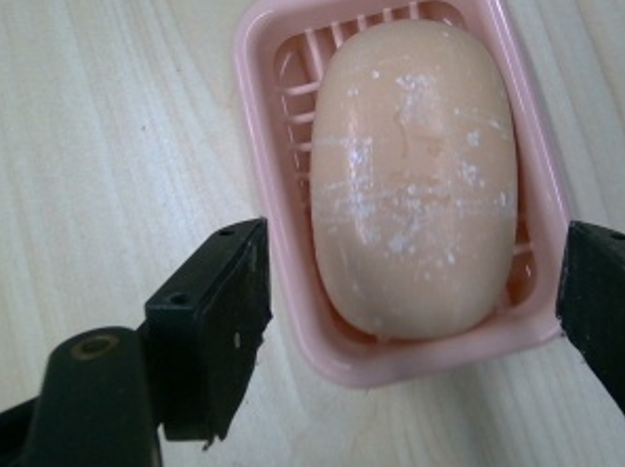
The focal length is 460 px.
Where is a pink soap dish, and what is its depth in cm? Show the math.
Position in the image: (297, 24)
Opposite edges: (264, 203), (546, 132)
Apparent span = √((546 - 264)² + (203 - 132)²) = 291 px
Physical span ≈ 8.5 cm
Distance from the camera = focal length · physical span / apparent span = 460 · 8.5 / 291 = 13.4 cm
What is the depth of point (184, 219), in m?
0.168
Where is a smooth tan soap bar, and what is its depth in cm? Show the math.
Position in the image: (415, 188)
Opposite edges: (413, 22), (413, 337)
Apparent span = 337 - 22 = 315 px
Physical span ≈ 8.8 cm
Distance from the camera = focal length · physical span / apparent span = 460 · 8.8 / 315 = 12.9 cm
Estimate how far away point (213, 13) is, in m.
0.175
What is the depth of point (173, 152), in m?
0.170
